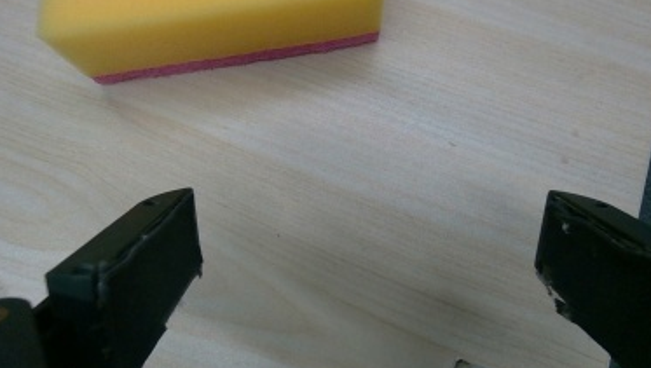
Prompt: How far away from the viewer does the sponge seen at (208, 16) sit, in cm? Tell me briefly.
Response: Its depth is about 11.7 centimeters.

Prompt: does the spot at (159, 13) sit closer to the lens than the spot at (554, 215) does
Response: No

Prompt: What distance is the spot at (603, 168) from the camera at, in cm? Tell me briefly.
Response: Its depth is about 13.0 centimeters.

Prompt: I want to know how far the spot at (564, 283) is from the camera. In cm, please. Tell me briefly.
Response: Estimated at 8.2 centimeters.

Prompt: In the actual world, the spot at (159, 13) is how far from the spot at (603, 168), in cm? Tell me briefly.
Response: About 15.6 centimeters, straight-line.

Prompt: Please give distance of the sponge seen at (208, 16) from the spot at (604, 147). In cm, please. Tell me briefly.
Response: roughly 14.2 centimeters

Prompt: So how far away from us is the spot at (458, 248) in this picture, in cm? Tell me briefly.
Response: Close to 12.6 centimeters.

Prompt: Determine the distance from the spot at (554, 215) to the spot at (458, 248). In cm, please. Tell me briefly.
Response: I'd say 4.5 centimeters.

